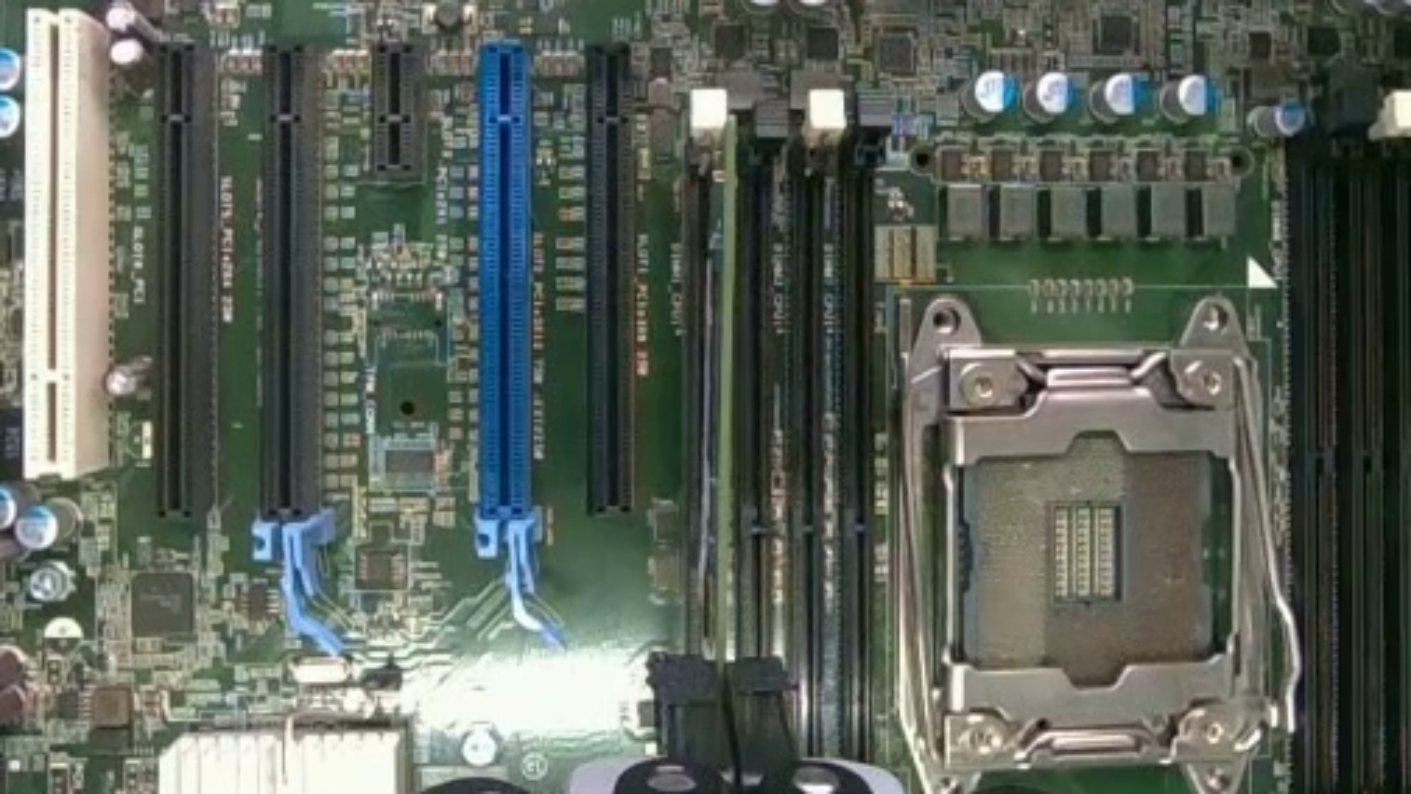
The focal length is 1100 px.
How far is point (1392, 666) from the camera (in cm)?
22.4
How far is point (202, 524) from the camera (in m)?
0.21
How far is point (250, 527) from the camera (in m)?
0.21
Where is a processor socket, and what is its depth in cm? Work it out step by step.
Location: (1088, 577)
Edge pixels: (1092, 349), (1096, 763)
Apparent span = sqrt((1096 - 1092)^2 + (763 - 349)^2) = 414 px
Real span ≈ 8.3 cm
Depth = focal length * real span / apparent span = 1100 * 8.3 / 414 = 22.1 cm
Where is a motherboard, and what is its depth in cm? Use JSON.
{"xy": [719, 244], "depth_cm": 21.6}
